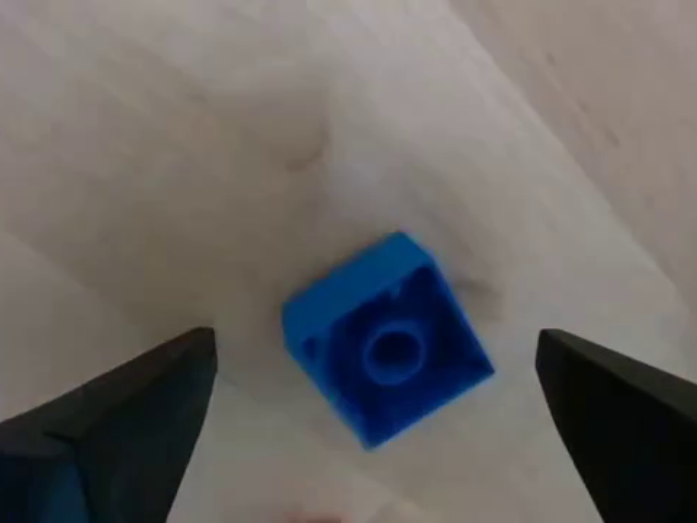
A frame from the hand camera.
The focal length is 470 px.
Question: I want to know how far the point at [577, 442] is from the camera. Answer in a sentence.
Answer: Measured from the camera, the point at [577, 442] is 3.6 inches away.

Question: Where along the depth axis is the point at [112, 228], counting from the camera? Answer in a sentence.
Answer: From the look of it, the point at [112, 228] is 3.8 inches from the camera.

Question: Of the point at [565, 285] and the point at [583, 494], is the latter farther from the camera? True or false?
Answer: True.

